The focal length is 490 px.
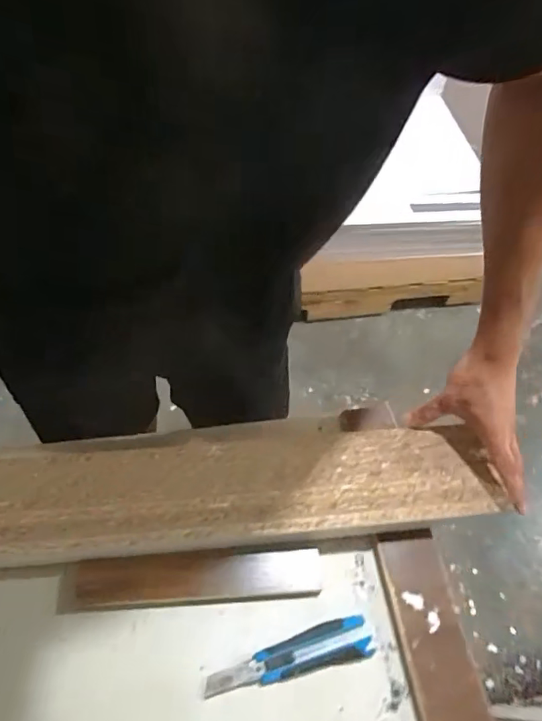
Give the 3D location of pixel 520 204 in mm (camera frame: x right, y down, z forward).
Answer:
(248, -155, 499)

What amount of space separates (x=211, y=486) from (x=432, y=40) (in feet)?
1.496

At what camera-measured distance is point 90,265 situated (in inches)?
24.01

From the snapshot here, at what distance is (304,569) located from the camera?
1.853 ft

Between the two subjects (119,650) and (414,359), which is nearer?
(119,650)

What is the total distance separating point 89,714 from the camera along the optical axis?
0.462 metres

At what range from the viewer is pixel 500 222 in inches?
20.40

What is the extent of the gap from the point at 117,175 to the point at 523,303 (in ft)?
1.631

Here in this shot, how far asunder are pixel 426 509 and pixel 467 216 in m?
1.325

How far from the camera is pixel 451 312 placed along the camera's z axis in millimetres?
1847

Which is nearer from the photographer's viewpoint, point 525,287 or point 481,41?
point 481,41

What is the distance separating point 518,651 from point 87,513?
4.031 ft

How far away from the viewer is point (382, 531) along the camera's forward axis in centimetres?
57.9

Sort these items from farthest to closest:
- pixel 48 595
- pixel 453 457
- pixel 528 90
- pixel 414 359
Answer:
pixel 414 359 → pixel 453 457 → pixel 48 595 → pixel 528 90

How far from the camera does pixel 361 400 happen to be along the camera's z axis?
1616 millimetres

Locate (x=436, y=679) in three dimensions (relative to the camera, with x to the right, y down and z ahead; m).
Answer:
(0.167, 0.323, 0.498)

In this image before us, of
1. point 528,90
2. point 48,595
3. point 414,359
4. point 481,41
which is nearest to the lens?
point 481,41

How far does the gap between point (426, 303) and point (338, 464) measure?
4.182 feet

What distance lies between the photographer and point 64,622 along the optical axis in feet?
1.666

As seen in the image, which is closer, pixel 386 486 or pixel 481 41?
pixel 481 41

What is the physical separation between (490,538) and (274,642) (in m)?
1.122

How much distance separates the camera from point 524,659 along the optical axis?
48.63 inches

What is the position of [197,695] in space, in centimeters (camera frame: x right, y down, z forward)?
(-7.4, 34.0, 48.8)
